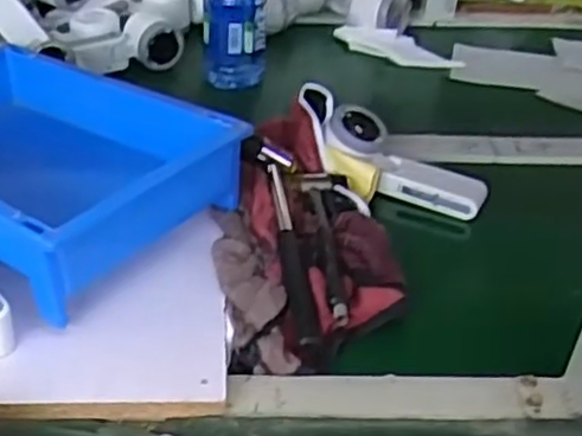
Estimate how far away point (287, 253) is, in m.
0.637
